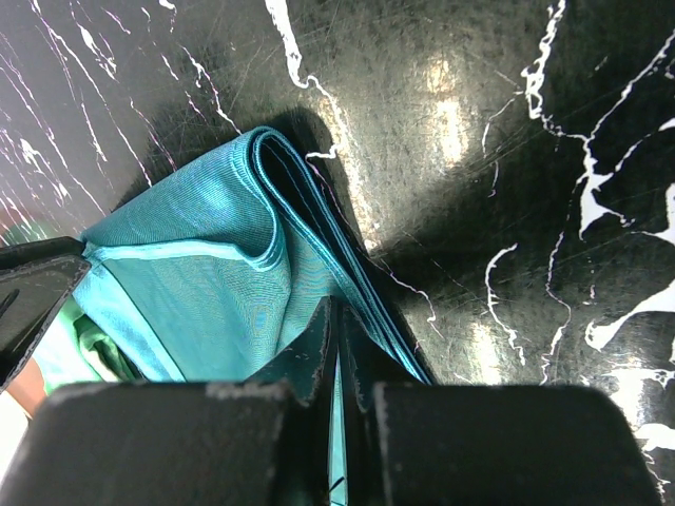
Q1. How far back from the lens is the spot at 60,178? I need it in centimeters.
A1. Around 24.1 cm.

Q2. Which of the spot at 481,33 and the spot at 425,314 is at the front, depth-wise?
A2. The spot at 481,33.

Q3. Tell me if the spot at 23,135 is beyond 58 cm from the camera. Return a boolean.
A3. False

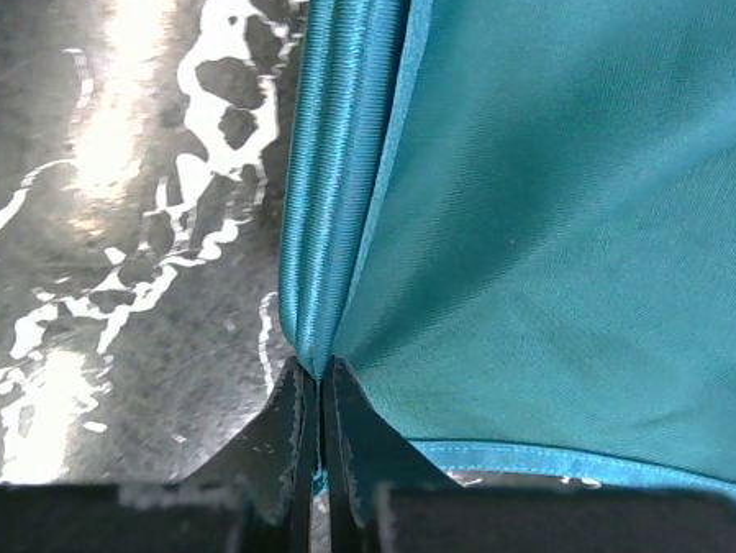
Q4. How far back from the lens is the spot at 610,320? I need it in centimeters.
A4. Around 17.1 cm.

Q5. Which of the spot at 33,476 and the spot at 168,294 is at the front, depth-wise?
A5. The spot at 168,294.

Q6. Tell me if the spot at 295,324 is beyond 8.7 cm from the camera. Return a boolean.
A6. True

